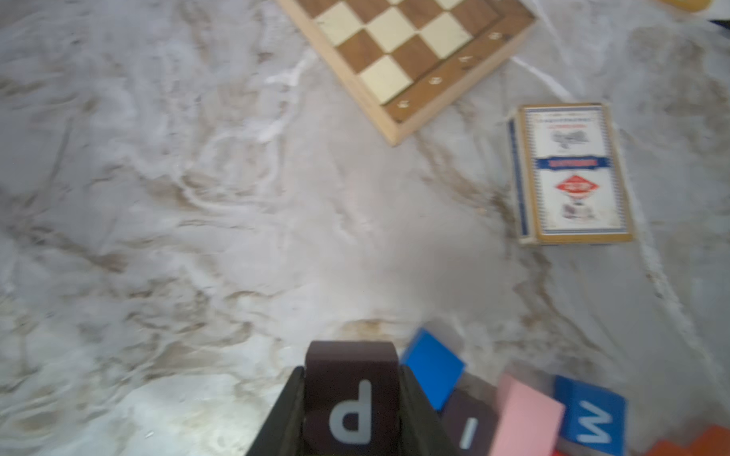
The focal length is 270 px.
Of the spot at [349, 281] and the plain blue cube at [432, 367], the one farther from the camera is the spot at [349, 281].
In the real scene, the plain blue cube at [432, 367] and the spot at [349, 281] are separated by 0.069 m, point to point.
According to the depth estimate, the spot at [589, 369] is 0.175 m from the camera.
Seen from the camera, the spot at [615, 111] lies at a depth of 0.208 m.
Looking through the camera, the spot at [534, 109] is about 0.186 m away.
